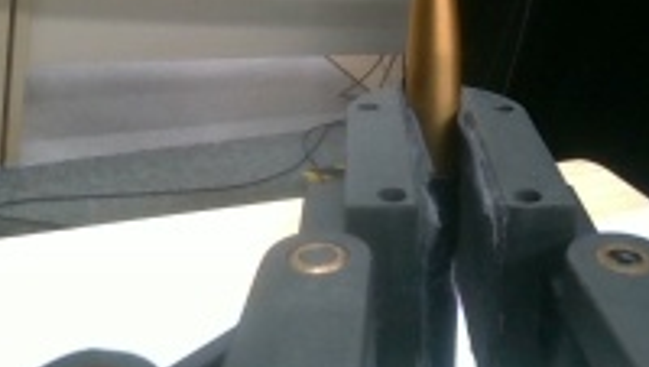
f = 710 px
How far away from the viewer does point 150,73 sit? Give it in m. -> 1.79
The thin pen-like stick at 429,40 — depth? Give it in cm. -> 11
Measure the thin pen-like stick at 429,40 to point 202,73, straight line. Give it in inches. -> 72
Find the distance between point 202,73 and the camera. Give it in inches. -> 74
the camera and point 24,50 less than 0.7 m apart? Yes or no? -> No
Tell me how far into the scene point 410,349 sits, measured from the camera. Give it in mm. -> 81
